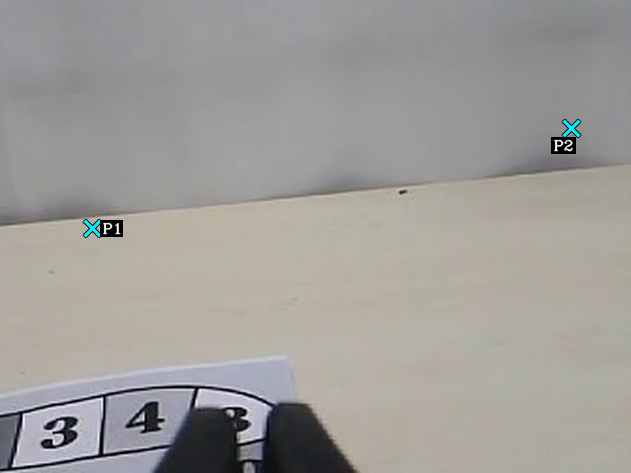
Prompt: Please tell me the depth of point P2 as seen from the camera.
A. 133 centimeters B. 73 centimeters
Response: B

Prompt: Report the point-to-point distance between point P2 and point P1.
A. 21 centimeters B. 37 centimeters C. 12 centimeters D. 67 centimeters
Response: B

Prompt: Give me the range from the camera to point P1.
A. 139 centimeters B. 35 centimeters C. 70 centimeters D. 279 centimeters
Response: C

